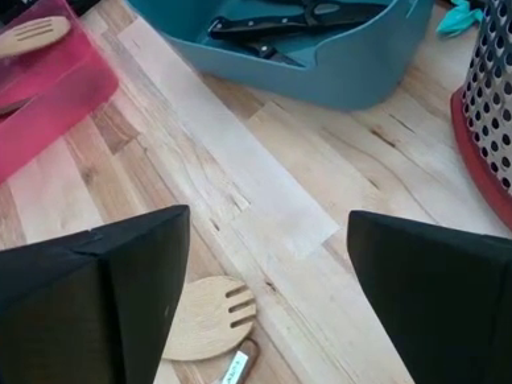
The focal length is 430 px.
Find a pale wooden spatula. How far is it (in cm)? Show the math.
Position in the image: (215, 310)
Endpoints: (202, 358), (226, 277)
Apparent size = sqrt((226 - 202)**2 + (358 - 277)**2) = 84 px
Physical size ~ 6.4 cm
Distance from the camera = focal length * physical size / apparent size = 430 * 6.4 / 84 = 32.8 cm
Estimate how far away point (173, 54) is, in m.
0.530
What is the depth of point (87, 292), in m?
0.054
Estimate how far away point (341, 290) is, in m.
0.321
